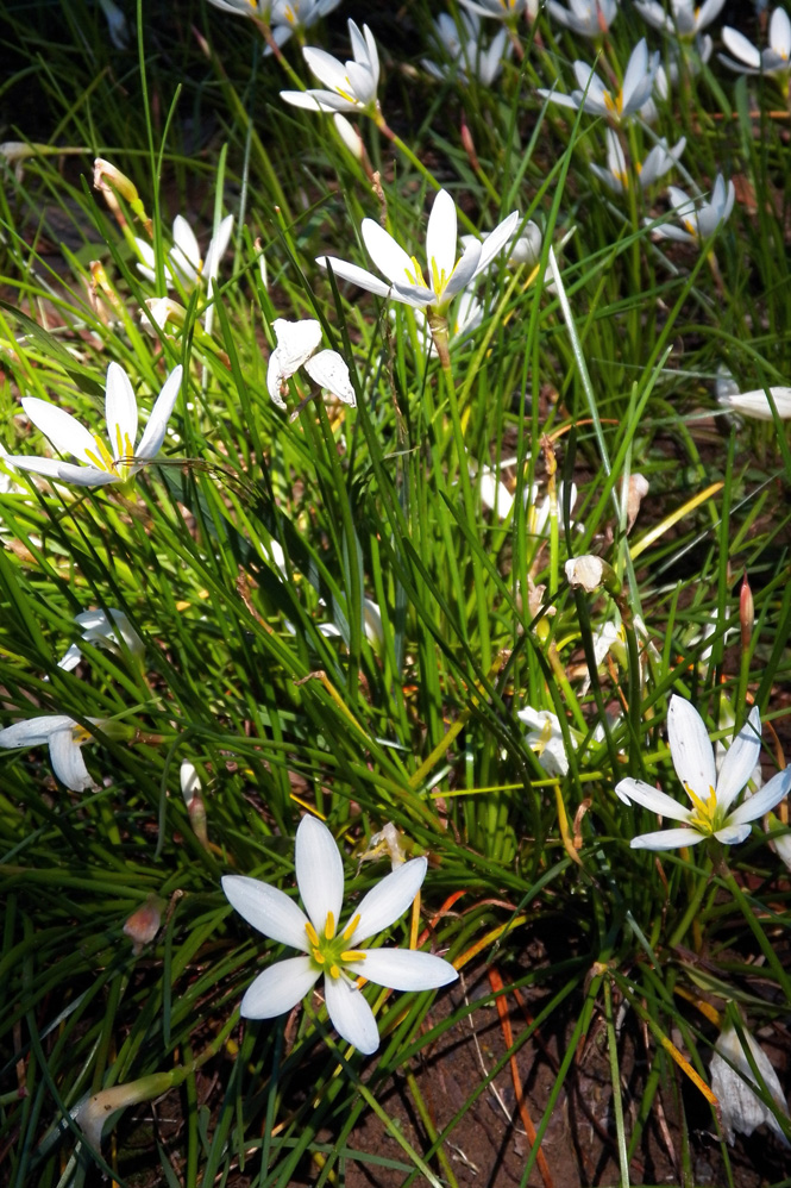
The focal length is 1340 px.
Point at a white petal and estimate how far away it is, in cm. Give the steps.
Pixel: (319, 871)
Opposite edges: (311, 817), (322, 935)
Apparent span = sqrt((322 - 311)**2 + (935 - 817)**2) = 119 px
Physical span ~ 2.5 cm
Depth = focal length * physical span / apparent span = 1340 * 2.5 / 119 = 28.2 cm
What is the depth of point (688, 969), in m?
0.333
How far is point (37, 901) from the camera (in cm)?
34.3
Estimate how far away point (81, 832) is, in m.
0.363
